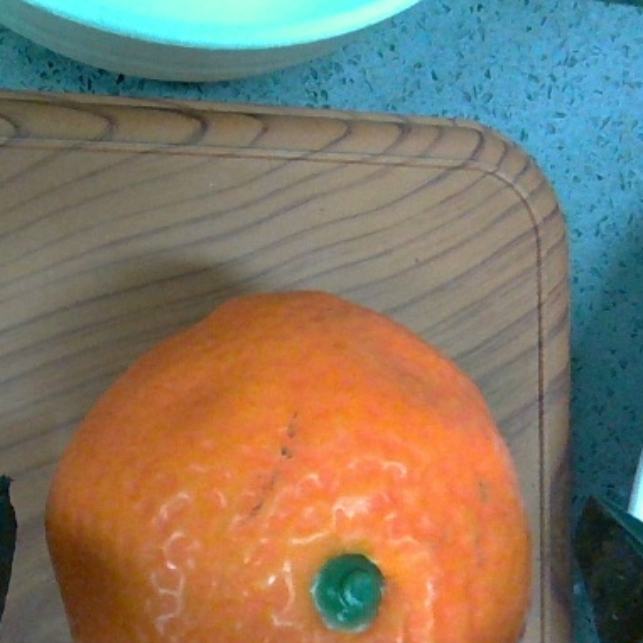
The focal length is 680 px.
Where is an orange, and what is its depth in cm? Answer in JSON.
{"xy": [279, 486], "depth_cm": 7.5}
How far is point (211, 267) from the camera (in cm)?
14.5
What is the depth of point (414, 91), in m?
0.167
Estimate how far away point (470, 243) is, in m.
0.159
